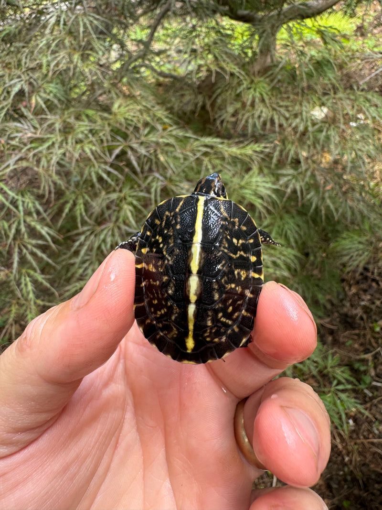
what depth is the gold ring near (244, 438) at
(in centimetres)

about 9.6 cm

